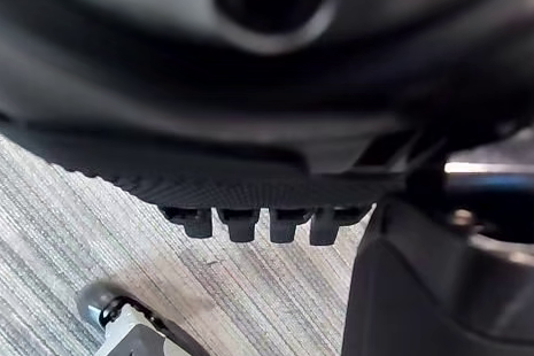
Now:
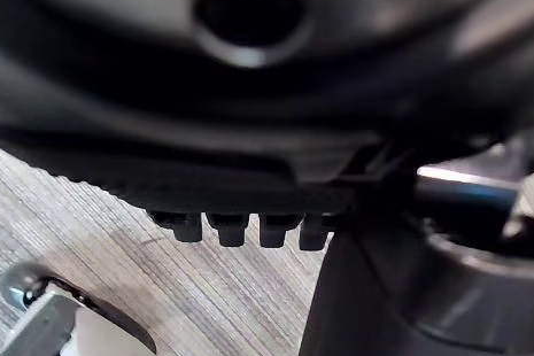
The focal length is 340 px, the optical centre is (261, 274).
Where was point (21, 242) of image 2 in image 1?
[97, 261]
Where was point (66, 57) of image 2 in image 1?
moved
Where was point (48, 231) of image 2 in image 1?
[122, 250]
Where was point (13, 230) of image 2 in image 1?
[90, 248]
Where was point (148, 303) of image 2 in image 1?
[212, 325]
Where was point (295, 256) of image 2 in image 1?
hidden
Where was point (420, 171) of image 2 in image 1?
moved
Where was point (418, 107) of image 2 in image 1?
on the gripper
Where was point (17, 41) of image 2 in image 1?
moved
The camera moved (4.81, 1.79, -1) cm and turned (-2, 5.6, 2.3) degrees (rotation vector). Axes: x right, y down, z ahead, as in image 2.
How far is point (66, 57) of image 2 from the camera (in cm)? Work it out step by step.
Same point in image 1: it moved, so can't triangulate
Estimated depth ≈ 4.2 cm
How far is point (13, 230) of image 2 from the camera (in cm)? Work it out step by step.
Same point in image 1: (90, 248)
Lens distortion: small
Corrected for the turn = (90, 248) rotated by (2, -5.6, -2.3) degrees = (44, 242)
Disparity in x = 44 - 13 = 31 px
Pixels from centre = 44 - 261 = -217 px
Depth = (focal length × move right - pixels from centre × move ahead) / disparity = (340 × 4.81 - (-217) × (-1)) / 31 = (1635.4 - 217) / 31 = 1418.4 / 31 = 45.8 cm
